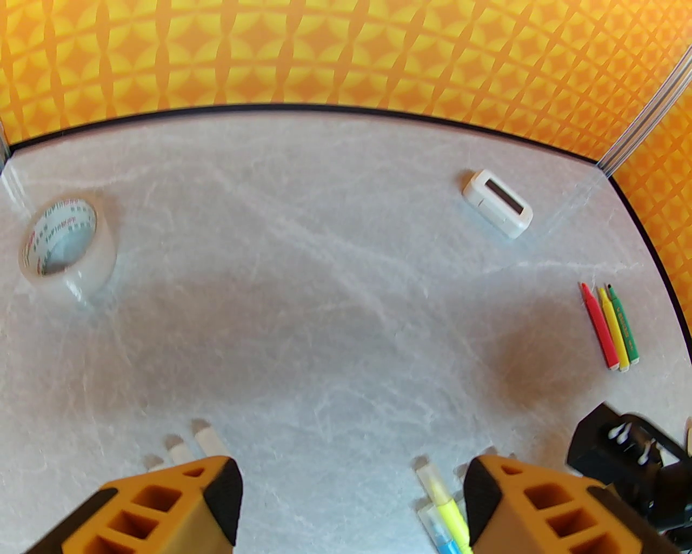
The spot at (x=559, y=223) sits 455 millimetres from the camera.
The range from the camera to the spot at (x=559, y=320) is 365 millimetres.
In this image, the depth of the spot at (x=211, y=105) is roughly 399 millimetres.
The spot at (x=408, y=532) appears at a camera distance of 228 millimetres.
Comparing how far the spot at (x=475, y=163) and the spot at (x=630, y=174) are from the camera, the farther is the spot at (x=630, y=174).
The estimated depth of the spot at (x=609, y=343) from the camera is 358 millimetres.
